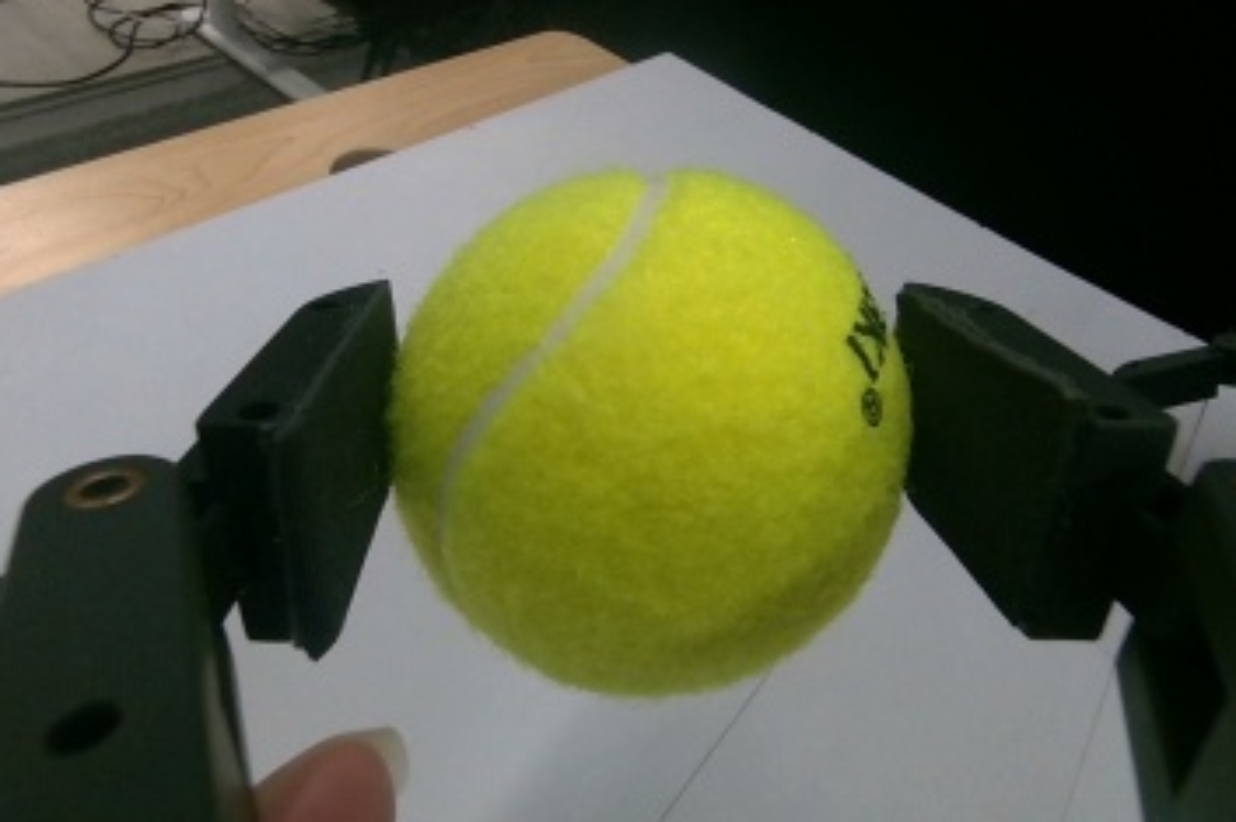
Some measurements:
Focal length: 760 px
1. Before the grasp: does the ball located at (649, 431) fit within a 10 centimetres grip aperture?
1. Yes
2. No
1
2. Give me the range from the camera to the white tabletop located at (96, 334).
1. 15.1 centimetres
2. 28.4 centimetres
2
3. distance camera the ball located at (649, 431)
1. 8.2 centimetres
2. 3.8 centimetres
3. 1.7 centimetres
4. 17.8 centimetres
1
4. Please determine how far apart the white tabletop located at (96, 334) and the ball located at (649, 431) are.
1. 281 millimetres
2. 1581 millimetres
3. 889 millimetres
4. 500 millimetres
1
